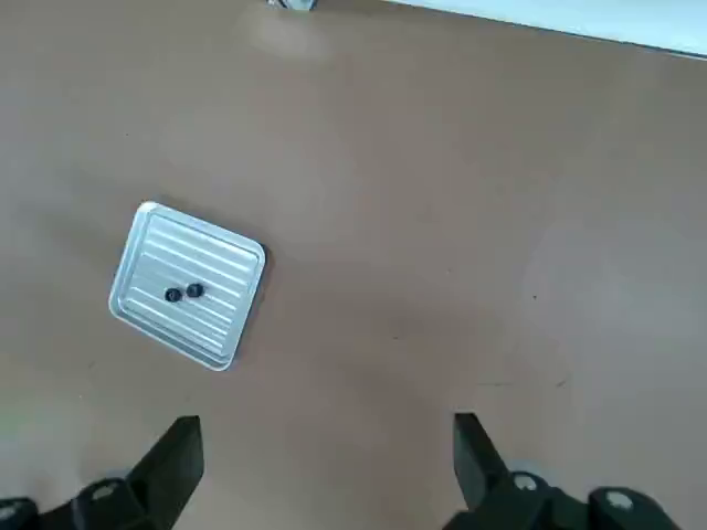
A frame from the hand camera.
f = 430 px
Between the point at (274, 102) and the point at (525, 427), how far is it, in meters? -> Approximately 0.551 m.
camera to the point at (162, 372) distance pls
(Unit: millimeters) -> Approximately 669 mm.
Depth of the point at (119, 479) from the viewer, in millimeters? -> Approximately 103 mm.
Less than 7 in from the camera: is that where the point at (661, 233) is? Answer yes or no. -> No.
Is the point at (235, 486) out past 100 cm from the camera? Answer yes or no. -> No.
